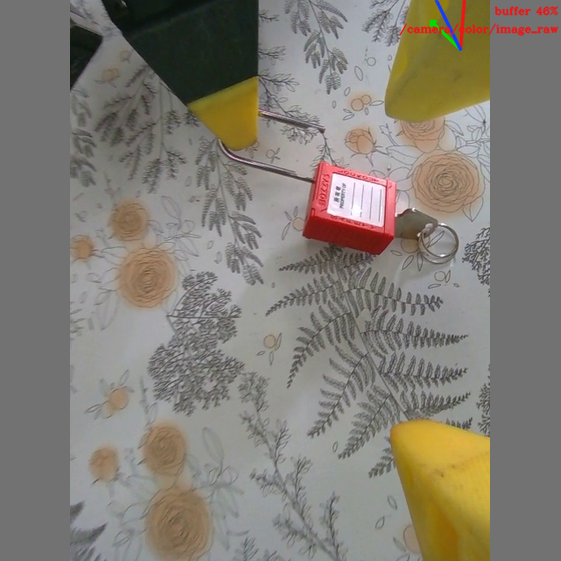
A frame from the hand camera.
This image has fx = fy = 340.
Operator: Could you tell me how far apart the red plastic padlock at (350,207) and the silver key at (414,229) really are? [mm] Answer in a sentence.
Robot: The distance is about 45 mm.
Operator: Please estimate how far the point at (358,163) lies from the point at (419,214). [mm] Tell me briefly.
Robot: ~51 mm
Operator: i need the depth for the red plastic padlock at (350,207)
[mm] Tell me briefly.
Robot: Estimated at 178 mm.
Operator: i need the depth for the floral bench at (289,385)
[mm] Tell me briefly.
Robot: Depth: 196 mm.
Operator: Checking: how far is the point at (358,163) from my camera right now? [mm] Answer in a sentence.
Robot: I'd estimate 212 mm.
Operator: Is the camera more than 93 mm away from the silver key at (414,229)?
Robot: yes
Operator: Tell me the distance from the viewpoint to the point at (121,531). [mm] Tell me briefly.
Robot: Roughly 197 mm from the viewpoint.
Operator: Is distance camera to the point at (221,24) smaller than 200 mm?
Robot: yes
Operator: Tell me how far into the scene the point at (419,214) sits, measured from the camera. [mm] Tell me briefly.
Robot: About 189 mm.
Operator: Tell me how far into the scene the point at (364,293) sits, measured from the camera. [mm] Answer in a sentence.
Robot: I'd estimate 198 mm.
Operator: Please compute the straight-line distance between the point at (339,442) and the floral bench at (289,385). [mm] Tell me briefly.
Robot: Just about 41 mm.
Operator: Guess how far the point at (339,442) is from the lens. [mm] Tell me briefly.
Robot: Roughly 187 mm from the viewpoint.
